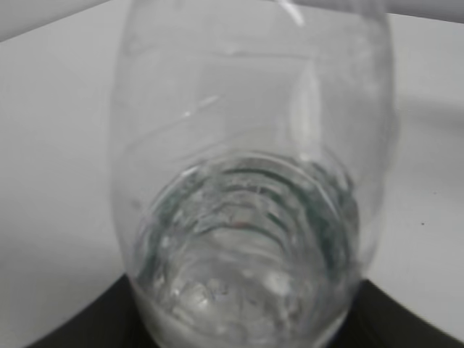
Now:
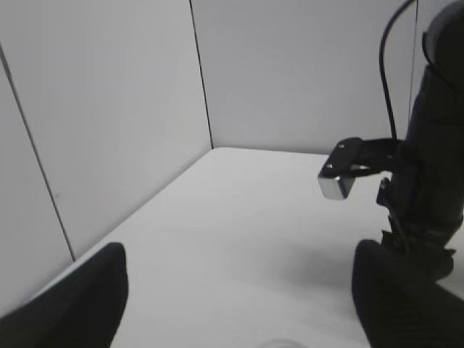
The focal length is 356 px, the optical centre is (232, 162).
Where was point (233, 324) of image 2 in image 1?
[156, 125]
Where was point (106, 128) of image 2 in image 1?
out of view
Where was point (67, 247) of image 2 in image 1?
out of view
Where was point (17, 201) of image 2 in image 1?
out of view
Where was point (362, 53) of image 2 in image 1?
out of view
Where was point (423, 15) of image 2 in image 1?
out of view
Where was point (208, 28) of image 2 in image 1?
out of view
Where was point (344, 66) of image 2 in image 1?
out of view
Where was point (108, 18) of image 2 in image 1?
out of view
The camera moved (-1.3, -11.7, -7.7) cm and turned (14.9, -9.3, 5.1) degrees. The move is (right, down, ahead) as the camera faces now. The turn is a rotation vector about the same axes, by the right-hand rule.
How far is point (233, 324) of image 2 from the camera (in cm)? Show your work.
Same point in image 1: (156, 125)
Lens distortion: small
Corrected for the turn = (156, 125) rotated by (-14.9, 9.3, -5.1) degrees = (216, 222)
Disparity in y = 222 - 324 = -102 px
Pixels from centre = 222 - 162 = 60 px
Depth = (focal length * move down - pixels from centre * move ahead) / disparity = (356 * (-11.7) - 60 * (-7.7)) / (-102) = (-4165.2 - (-462)) / (-102) = -3703.2 / (-102) = 36.3 cm
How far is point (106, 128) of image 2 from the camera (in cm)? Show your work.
Same point in image 1: out of view, so can't triangulate
Depth by eye: about 56.4 cm
